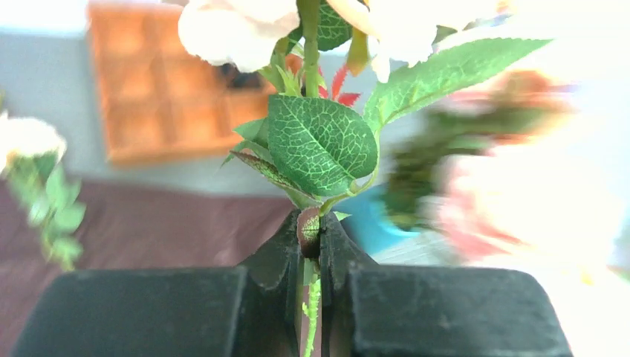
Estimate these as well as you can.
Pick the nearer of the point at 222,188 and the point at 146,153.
The point at 146,153

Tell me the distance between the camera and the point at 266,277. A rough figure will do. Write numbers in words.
Seven centimetres

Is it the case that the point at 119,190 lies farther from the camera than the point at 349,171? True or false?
True

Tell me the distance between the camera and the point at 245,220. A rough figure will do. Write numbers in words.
Fifty-two centimetres

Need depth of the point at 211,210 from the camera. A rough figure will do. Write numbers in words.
Fifty centimetres

